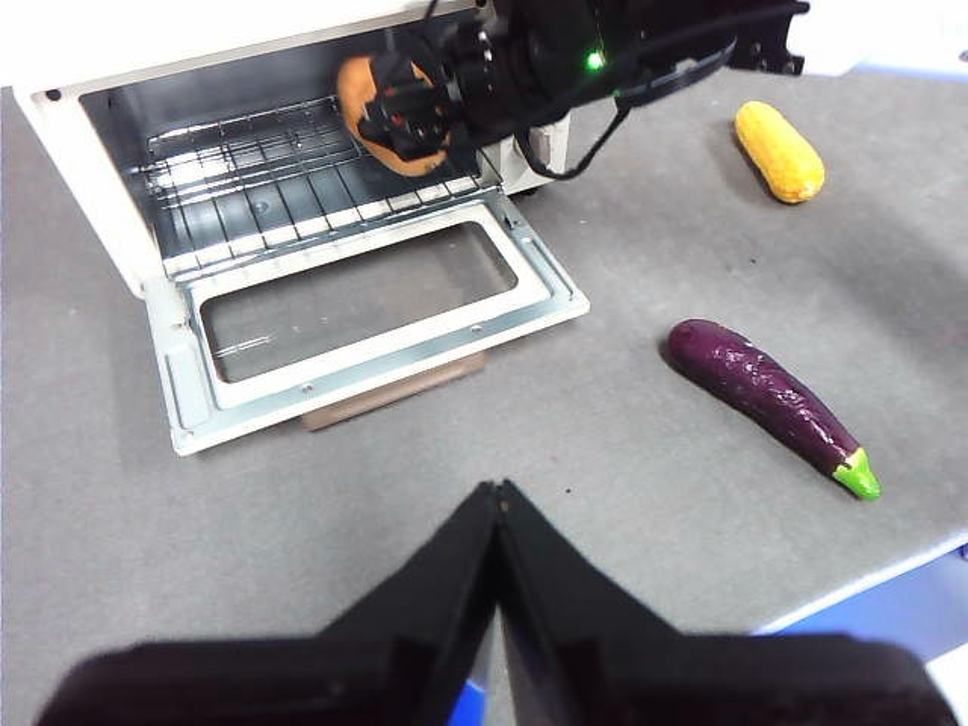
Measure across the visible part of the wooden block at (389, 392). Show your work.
True size ≈ 14.0 cm
Edge pixels: (303, 424), (485, 358)
Size in pixels = √((485 - 303)² + (424 - 358)²) = 194 px
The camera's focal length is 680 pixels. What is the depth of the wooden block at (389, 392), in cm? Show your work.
Depth = focal length × true size / size in pixels = 680 × 14.0 / 194 = 49.1 cm
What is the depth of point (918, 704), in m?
0.051
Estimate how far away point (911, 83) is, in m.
0.746
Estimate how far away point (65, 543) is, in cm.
43.2
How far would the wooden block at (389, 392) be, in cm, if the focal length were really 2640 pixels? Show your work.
Depth = focal length × true size / size in pixels = 2640 × 14.0 / 194 = 190.5 cm
